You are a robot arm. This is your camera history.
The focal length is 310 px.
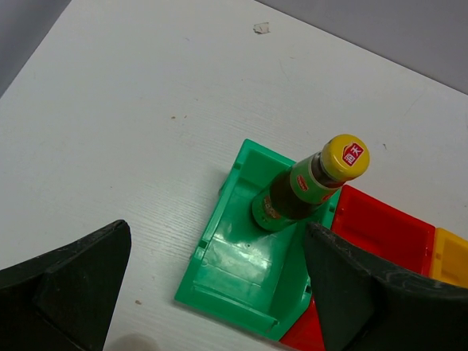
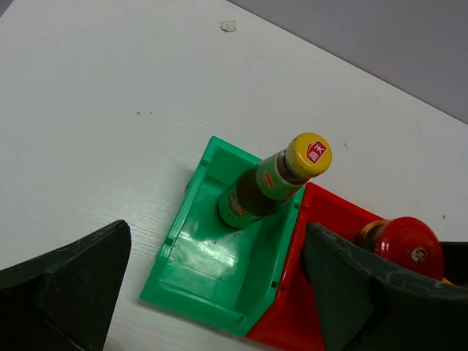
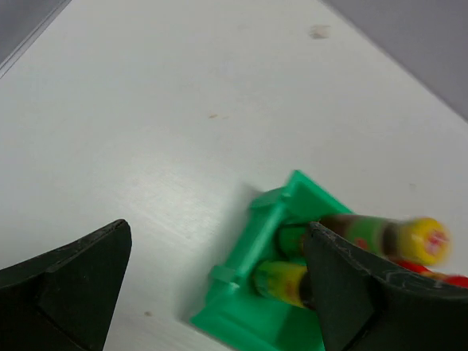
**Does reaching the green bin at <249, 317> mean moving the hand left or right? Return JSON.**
{"estimate": "right"}

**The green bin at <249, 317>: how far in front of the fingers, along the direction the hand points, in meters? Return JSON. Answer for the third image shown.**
{"estimate_m": 0.036}

